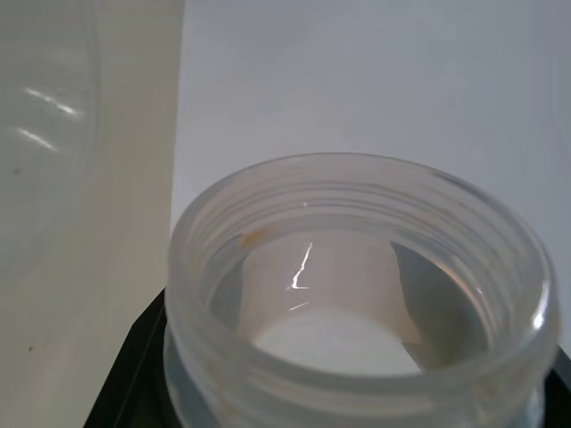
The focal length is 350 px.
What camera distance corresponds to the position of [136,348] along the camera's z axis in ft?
0.223

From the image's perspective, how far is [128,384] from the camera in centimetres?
6.2
